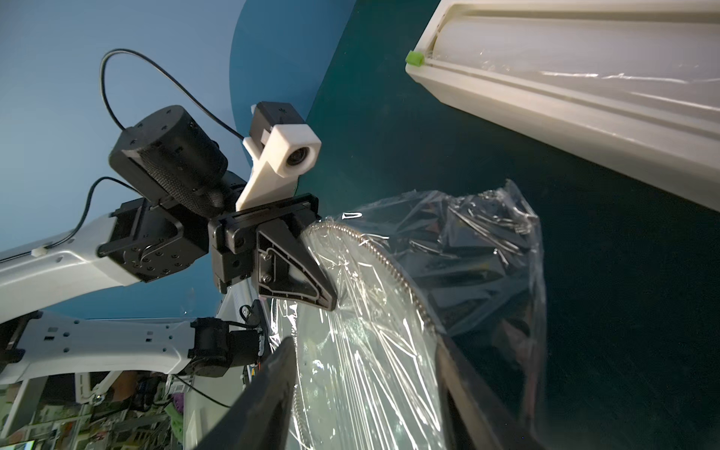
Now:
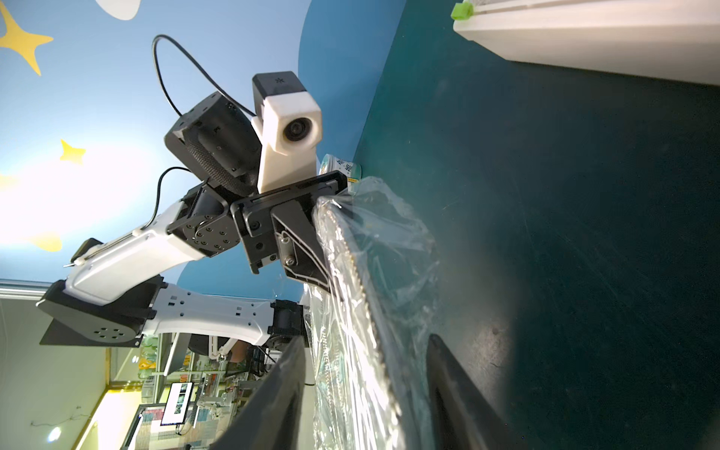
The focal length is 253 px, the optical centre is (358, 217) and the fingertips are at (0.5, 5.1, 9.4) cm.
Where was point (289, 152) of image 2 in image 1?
[286, 175]
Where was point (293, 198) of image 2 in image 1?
[277, 216]
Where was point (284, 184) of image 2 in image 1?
[262, 203]
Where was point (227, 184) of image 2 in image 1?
[189, 203]
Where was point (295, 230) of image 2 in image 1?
[285, 247]
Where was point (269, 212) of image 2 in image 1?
[255, 229]
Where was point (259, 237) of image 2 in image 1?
[240, 254]
